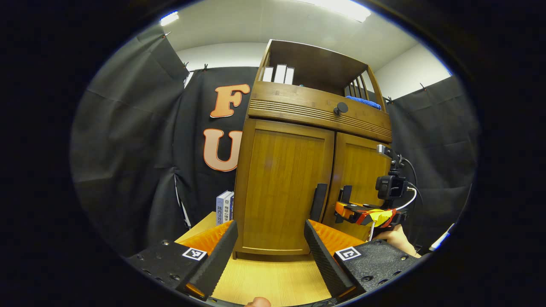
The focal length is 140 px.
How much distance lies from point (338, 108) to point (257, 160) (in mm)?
306

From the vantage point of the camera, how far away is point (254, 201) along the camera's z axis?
37.2 centimetres

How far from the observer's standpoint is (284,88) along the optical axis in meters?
0.40

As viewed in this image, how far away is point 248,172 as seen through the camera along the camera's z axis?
0.37 m

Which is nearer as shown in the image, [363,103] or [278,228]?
[278,228]

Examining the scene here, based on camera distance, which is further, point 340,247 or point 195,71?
point 195,71

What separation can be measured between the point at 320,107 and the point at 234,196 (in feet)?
1.34

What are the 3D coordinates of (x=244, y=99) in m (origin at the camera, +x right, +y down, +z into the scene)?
(-0.195, -0.451, 0.872)

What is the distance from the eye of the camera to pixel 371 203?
40.3 cm

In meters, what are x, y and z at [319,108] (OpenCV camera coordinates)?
(0.153, -0.173, 0.399)

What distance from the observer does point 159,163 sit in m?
0.65

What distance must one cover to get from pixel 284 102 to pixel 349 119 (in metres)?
0.23

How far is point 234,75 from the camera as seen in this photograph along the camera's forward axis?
902 mm

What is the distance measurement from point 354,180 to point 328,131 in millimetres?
215

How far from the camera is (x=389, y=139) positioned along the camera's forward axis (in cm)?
39.5

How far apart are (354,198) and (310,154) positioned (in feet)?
0.84

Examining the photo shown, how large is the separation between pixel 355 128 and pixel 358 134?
0.02 meters

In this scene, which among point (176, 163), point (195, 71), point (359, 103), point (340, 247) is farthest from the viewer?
point (195, 71)

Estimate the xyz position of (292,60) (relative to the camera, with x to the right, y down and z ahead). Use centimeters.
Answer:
(12.7, -66.5, 64.3)

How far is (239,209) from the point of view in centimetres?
36.3

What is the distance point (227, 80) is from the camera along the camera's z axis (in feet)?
2.94

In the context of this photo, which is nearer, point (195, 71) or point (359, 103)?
point (359, 103)

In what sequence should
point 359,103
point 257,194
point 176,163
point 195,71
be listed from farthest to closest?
point 195,71 > point 176,163 > point 359,103 > point 257,194
